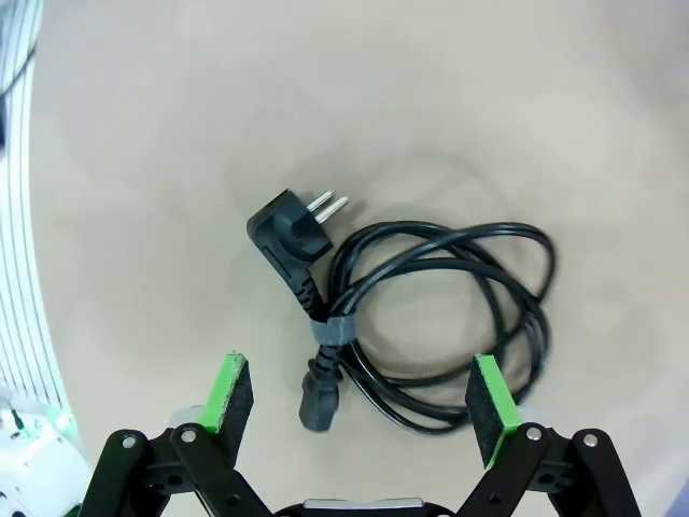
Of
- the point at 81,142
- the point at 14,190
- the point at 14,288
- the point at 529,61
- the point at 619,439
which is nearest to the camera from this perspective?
the point at 529,61

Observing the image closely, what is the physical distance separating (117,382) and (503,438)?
0.871 feet

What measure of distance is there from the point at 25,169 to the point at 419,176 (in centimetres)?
48.3

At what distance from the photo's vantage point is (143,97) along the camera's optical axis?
0.637 ft

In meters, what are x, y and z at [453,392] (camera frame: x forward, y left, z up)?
(0.226, -0.066, -0.078)

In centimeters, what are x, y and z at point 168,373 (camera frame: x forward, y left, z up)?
(24.0, 12.1, -7.3)

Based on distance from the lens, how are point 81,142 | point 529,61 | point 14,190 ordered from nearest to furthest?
point 529,61 < point 81,142 < point 14,190

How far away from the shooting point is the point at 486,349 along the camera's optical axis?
0.713 ft

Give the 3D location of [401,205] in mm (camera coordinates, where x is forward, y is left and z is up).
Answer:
(200, -28, 32)

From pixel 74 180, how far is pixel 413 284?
8.96 inches

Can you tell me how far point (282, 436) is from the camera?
245 millimetres

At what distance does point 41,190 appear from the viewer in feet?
0.705

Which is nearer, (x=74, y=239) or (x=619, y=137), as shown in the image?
(x=619, y=137)

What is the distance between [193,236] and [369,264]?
10.3cm

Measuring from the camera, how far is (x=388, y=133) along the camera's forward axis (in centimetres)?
19.0

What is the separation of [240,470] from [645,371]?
306mm

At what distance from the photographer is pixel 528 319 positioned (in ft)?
0.661

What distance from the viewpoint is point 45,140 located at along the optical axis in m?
0.206

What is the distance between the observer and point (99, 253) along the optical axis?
8.76 inches

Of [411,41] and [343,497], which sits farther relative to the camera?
[343,497]

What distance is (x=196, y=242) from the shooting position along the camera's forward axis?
215 mm

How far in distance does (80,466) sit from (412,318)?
58.0 centimetres

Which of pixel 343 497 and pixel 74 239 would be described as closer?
pixel 74 239
